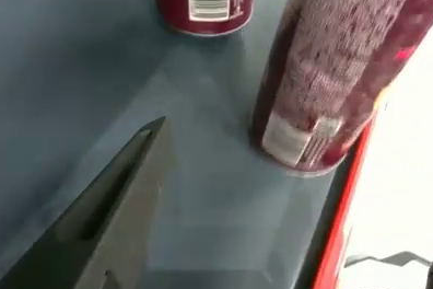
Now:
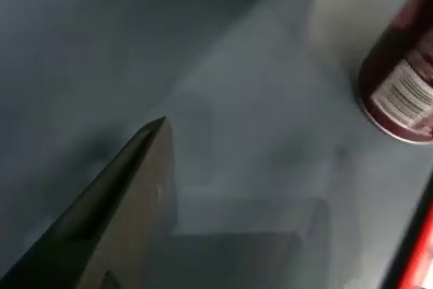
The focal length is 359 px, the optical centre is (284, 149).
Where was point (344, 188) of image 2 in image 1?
[246, 226]
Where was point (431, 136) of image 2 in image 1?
[322, 165]
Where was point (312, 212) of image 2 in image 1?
[218, 254]
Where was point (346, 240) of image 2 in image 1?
[250, 273]
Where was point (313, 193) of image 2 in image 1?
[218, 236]
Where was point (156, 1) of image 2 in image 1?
[62, 86]
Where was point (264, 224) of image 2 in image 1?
[174, 272]
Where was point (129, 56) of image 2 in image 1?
[39, 141]
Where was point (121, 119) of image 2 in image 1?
[35, 200]
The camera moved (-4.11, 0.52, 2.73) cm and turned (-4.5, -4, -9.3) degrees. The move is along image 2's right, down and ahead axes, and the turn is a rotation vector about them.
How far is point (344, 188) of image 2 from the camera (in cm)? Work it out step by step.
In image 1: (246, 226)
Lens distortion: small
Without the rotation = (246, 226) rotated by (4.5, 4, 9.3) degrees = (262, 192)
Shift in x = 262 - 344 = -82 px
Pixels from centre = 262 - 284 = -22 px
Depth = (focal length × move right - pixels from centre × move ahead) / shift = (359 × (-4.11) - (-22) × 2.73) / (-82) = (-1475.49 - (-60.06)) / (-82) = -1415.43 / (-82) = 17.3 cm
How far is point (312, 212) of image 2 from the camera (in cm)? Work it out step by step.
In image 1: (218, 254)
Lens distortion: small
Without the rotation = (218, 254) rotated by (4.5, 4, 9.3) degrees = (231, 214)
Shift in x = 231 - 312 = -81 px
Pixels from centre = 231 - 284 = -53 px
Depth = (focal length × move right - pixels from centre × move ahead) / shift = (359 × (-4.11) - (-53) × 2.73) / (-81) = (-1475.49 - (-144.69)) / (-81) = -1330.8 / (-81) = 16.4 cm
